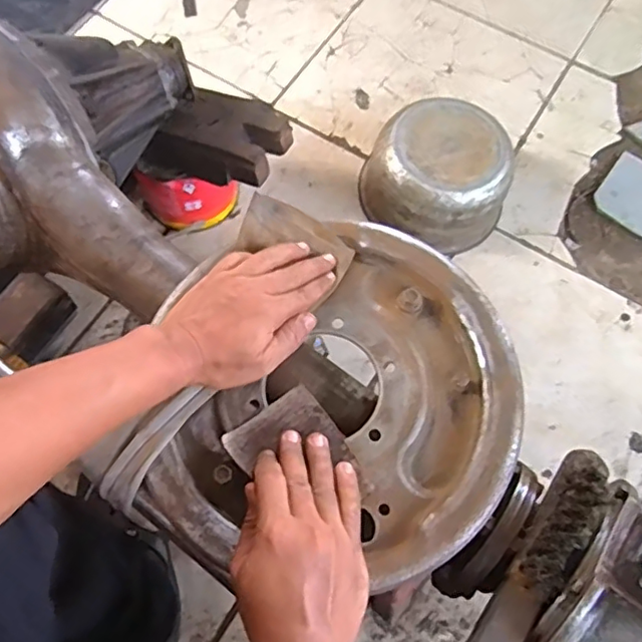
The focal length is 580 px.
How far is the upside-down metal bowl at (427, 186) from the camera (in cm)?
91.4
